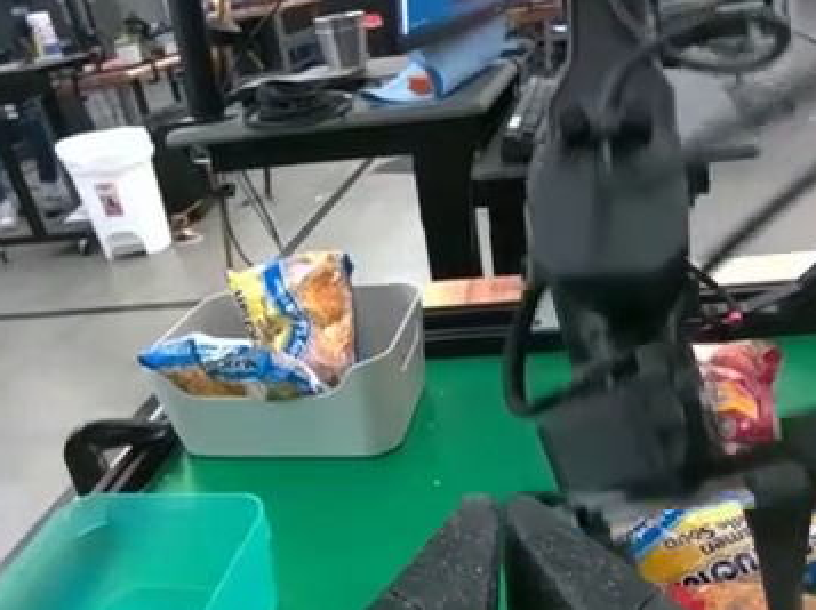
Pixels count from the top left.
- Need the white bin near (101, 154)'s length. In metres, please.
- 0.60 m
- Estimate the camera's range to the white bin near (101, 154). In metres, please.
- 3.57 m
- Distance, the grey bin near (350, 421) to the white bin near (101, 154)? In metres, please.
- 3.63 m
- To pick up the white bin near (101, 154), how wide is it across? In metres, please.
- 0.39 m
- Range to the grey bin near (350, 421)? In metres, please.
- 0.51 m
